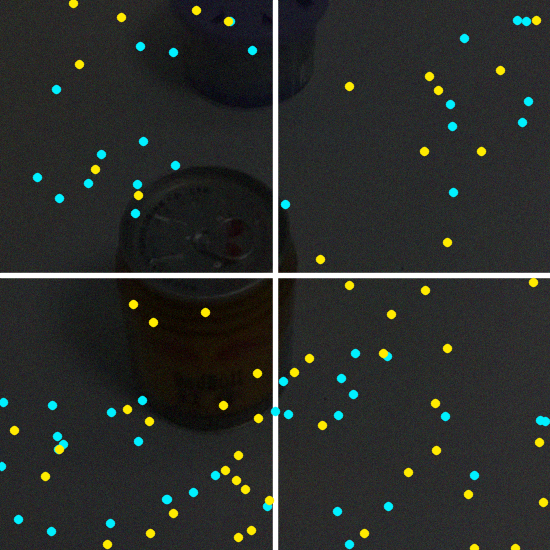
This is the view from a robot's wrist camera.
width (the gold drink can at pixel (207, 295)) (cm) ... 6.5
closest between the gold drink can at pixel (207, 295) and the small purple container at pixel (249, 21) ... gold drink can
